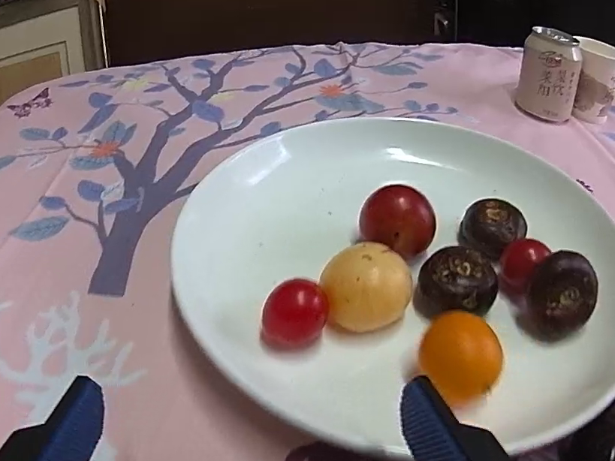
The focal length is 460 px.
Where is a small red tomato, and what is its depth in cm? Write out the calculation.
Position in the image: (296, 307)
Opposite edges: (295, 279), (295, 348)
Apparent span = 348 - 279 = 69 px
Physical span: about 3.0 cm
Depth = focal length * physical span / apparent span = 460 * 3.0 / 69 = 20.0 cm
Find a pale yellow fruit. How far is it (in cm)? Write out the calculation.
Position in the image: (368, 280)
Opposite edges: (356, 245), (378, 328)
Apparent span = sqrt((378 - 356)^2 + (328 - 245)^2) = 86 px
Physical span: about 3.9 cm
Depth = focal length * physical span / apparent span = 460 * 3.9 / 86 = 20.9 cm
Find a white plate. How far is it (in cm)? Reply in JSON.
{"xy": [280, 206], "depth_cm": 28.5}
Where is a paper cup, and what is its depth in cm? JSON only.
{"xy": [605, 63], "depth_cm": 33.7}
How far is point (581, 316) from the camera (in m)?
0.178
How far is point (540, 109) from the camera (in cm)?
38.4
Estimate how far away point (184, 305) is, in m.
0.194
